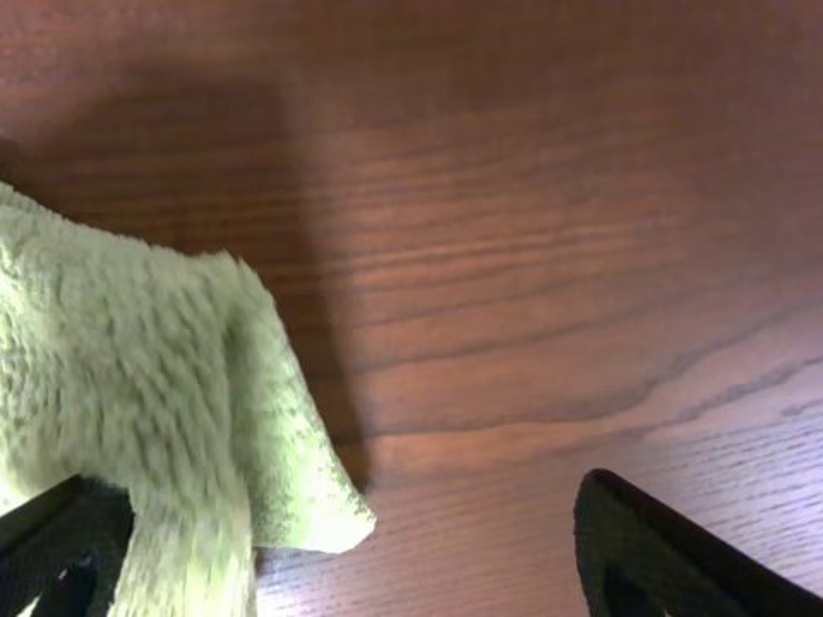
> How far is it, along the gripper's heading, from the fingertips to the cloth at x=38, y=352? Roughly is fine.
4 centimeters.
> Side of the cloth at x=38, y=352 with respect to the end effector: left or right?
Left.
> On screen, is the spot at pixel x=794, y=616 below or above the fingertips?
Below.
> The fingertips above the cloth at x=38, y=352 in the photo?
No.
